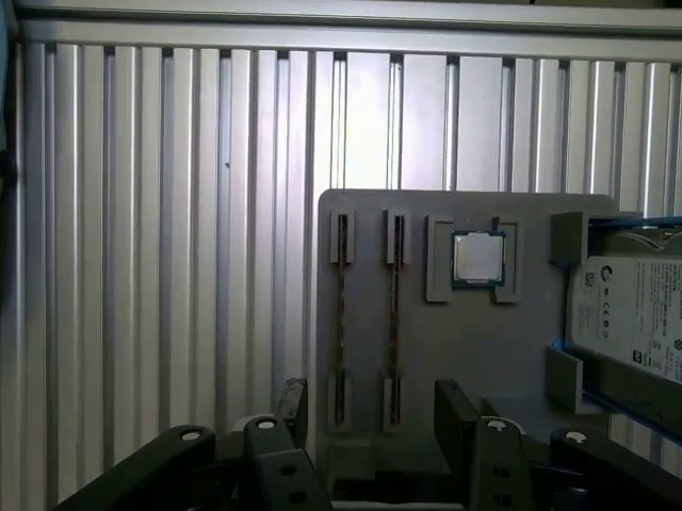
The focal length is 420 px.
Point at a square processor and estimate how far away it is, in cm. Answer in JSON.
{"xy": [476, 263], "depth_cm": 27.6}
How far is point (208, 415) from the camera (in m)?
0.295
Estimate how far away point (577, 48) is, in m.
0.290
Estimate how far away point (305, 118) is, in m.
0.289
